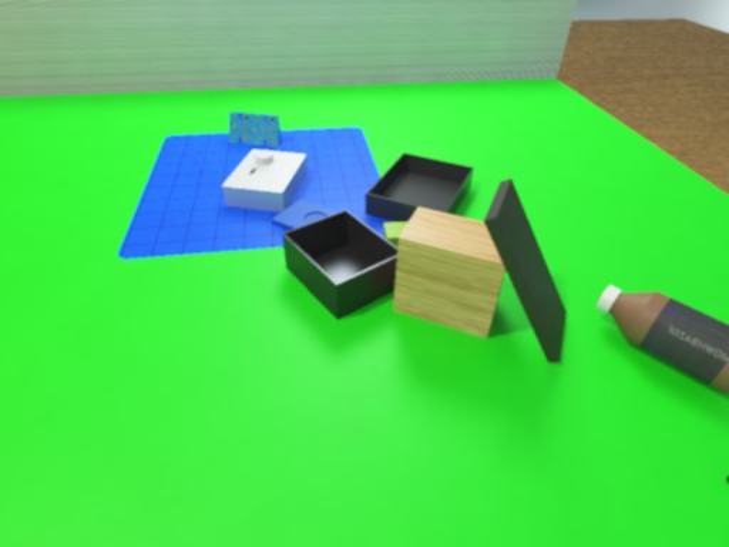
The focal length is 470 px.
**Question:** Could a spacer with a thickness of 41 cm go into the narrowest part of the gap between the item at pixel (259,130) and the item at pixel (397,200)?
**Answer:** no

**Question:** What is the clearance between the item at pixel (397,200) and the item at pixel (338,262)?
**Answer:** approx. 8 cm

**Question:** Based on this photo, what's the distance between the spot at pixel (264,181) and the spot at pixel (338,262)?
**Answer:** approx. 20 cm

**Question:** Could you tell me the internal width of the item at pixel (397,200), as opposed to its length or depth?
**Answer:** approx. 12 cm

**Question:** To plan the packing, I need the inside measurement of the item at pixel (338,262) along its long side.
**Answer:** approx. 11 cm

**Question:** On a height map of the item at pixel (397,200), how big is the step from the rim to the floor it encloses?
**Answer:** approx. 3 cm

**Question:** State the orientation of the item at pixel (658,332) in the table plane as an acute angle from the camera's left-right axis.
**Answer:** approx. 46 degrees

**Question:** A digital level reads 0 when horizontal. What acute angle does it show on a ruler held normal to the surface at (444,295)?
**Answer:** approx. 0 degrees

